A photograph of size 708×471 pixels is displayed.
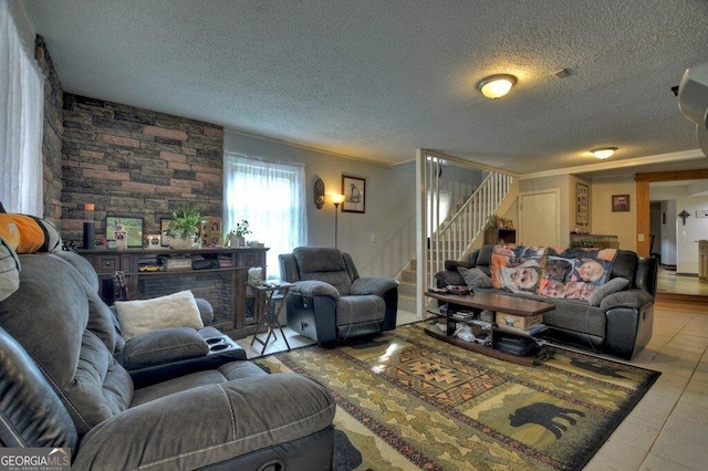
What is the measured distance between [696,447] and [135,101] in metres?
4.86

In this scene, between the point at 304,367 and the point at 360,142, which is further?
the point at 360,142

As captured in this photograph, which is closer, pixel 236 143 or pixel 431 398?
pixel 431 398

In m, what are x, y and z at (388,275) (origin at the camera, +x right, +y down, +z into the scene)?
(0.62, 0.71, 5.79)

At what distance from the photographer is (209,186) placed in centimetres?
381

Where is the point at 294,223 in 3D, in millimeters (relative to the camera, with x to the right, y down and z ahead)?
(-806, -158, 4461)

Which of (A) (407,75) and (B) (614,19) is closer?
(B) (614,19)

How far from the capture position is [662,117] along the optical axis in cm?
337

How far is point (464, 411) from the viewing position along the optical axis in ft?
6.89

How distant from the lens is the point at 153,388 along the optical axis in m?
1.46

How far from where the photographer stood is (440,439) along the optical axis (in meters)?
1.83

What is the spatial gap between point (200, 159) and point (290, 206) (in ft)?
4.01

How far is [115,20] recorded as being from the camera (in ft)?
6.46

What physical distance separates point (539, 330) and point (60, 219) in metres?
4.52

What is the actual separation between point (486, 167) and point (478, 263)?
6.37 ft

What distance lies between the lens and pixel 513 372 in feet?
8.95

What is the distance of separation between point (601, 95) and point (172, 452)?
12.4 feet

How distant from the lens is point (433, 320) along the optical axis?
174 inches

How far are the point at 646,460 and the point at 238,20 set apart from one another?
10.7 ft

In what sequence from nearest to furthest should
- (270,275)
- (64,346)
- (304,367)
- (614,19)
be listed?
(64,346), (614,19), (304,367), (270,275)

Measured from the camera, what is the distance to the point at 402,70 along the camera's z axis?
2.50m

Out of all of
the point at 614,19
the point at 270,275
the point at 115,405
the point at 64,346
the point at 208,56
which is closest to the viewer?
the point at 64,346

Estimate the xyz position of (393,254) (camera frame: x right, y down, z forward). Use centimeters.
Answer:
(70, 35, 584)
